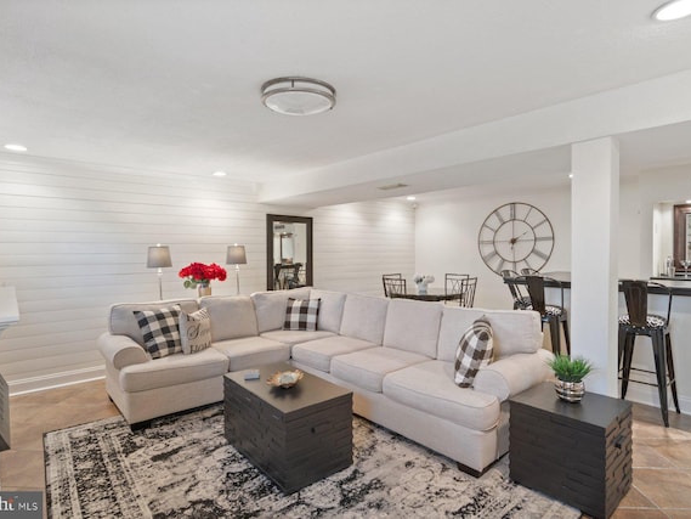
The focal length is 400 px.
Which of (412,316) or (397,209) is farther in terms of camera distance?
(397,209)

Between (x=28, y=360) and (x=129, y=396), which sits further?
(x=28, y=360)

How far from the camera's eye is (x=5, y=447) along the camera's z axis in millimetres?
1029

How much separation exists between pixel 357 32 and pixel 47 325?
4562 millimetres

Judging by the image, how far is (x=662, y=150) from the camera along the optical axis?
10.0 ft

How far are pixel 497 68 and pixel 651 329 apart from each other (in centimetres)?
254

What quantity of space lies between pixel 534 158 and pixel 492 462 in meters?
2.35

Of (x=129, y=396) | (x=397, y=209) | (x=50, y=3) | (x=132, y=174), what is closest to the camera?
(x=50, y=3)

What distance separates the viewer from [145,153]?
4.26m

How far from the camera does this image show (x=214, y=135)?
3.64m

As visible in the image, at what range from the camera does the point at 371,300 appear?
4.33 m

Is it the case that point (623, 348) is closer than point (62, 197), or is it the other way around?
point (623, 348)

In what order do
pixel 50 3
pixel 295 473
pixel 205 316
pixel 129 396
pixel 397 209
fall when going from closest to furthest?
pixel 50 3 → pixel 295 473 → pixel 129 396 → pixel 205 316 → pixel 397 209

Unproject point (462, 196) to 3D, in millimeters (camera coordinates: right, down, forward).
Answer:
(2206, -1195, 7532)

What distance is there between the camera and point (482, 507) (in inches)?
88.7

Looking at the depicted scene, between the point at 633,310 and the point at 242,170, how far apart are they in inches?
176

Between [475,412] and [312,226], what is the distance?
188 inches

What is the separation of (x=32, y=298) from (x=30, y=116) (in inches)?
86.0

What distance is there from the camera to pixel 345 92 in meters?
2.70

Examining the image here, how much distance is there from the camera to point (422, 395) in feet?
9.11

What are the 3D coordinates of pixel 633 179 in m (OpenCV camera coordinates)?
(4.21, -1.17, 5.81)

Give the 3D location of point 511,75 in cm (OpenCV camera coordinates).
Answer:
(102, -113, 245)

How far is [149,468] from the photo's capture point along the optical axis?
2.70 meters
